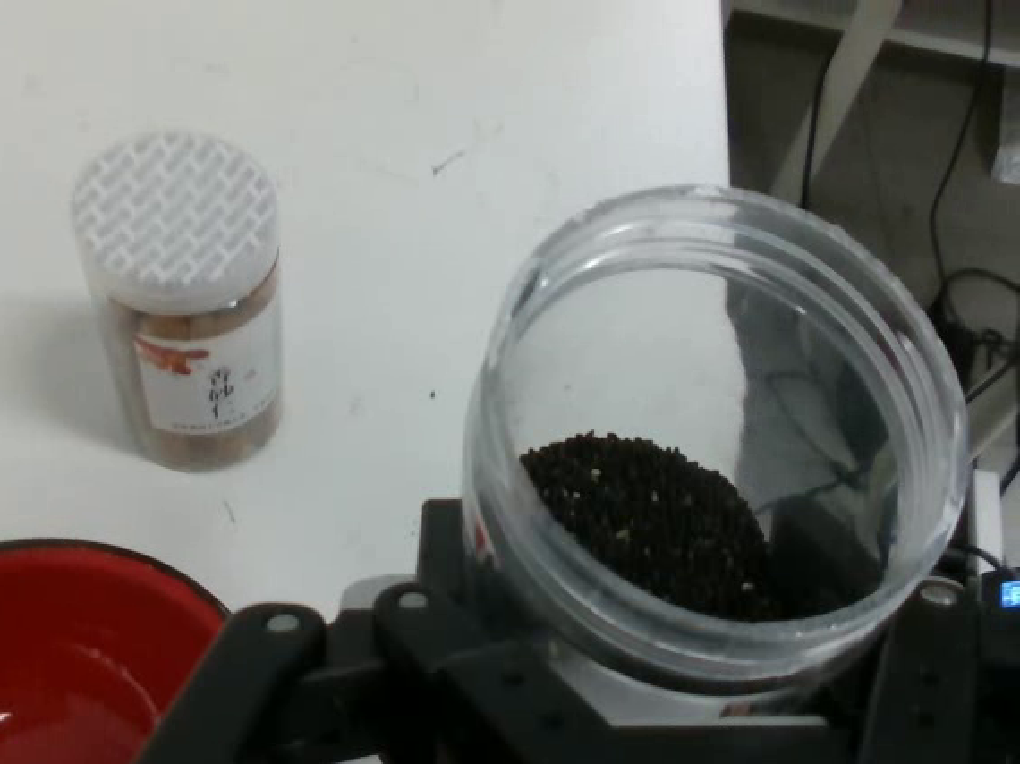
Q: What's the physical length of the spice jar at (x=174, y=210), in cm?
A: Maybe 13.0 centimeters.
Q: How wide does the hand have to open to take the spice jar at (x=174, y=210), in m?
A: It's about 0.059 meters across.
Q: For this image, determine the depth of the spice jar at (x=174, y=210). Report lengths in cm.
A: 34.6 centimeters.
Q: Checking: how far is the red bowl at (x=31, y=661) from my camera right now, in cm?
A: 36.0 centimeters or so.
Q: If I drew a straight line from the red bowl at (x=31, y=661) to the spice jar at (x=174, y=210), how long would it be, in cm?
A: It comes to 15.6 centimeters.
